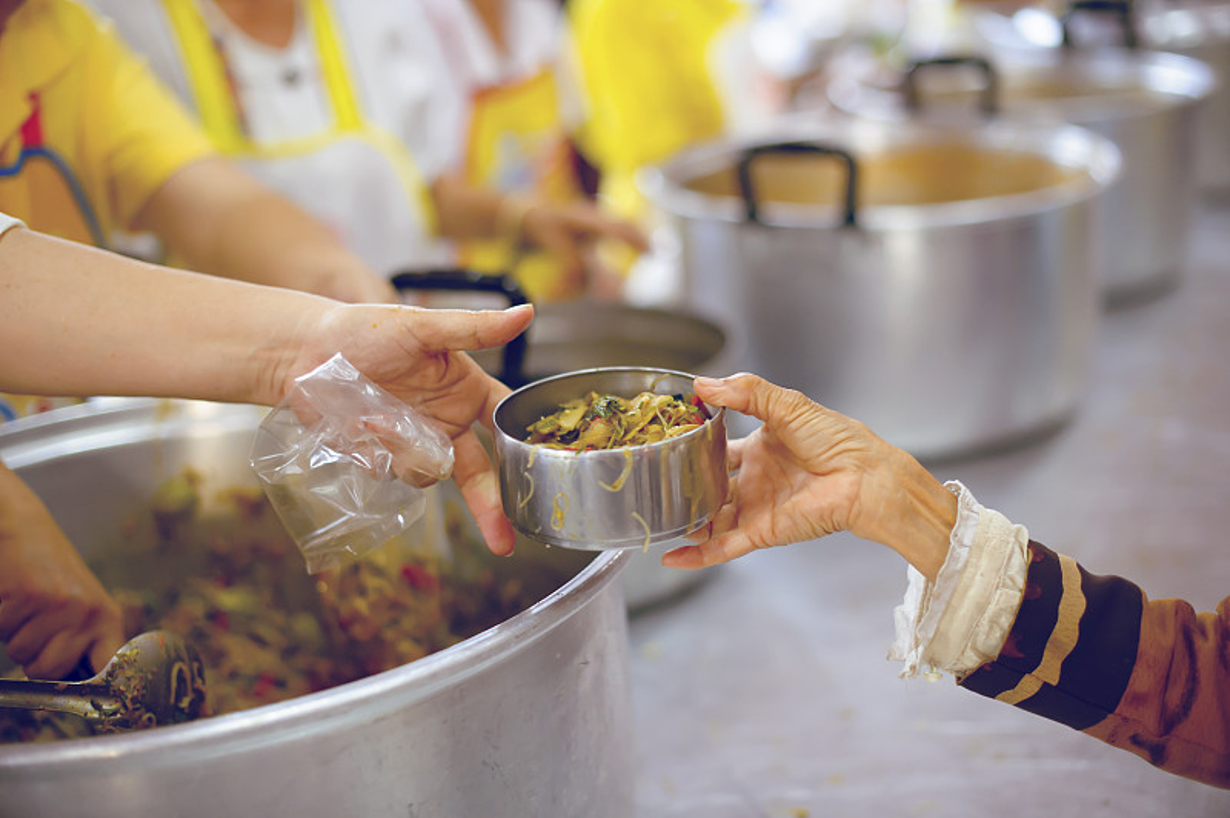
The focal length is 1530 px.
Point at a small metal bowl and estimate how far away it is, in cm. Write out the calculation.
Pixel: (606, 475)
Edge pixels: (498, 460), (726, 478)
Span in pixels = √((726 - 498)² + (478 - 460)²) = 229 px
Actual span ≈ 12.8 cm
Distance from the camera = focal length · actual span / span in pixels = 1530 · 12.8 / 229 = 85.5 cm
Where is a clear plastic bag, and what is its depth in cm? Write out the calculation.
Pixel: (346, 463)
Edge pixels: (339, 354), (352, 557)
Span in pixels = √((352 - 339)² + (557 - 354)²) = 203 px
Actual span ≈ 12.8 cm
Distance from the camera = focal length · actual span / span in pixels = 1530 · 12.8 / 203 = 96.5 cm
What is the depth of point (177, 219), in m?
1.342
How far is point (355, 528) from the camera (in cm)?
96.5
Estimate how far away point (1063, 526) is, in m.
1.406
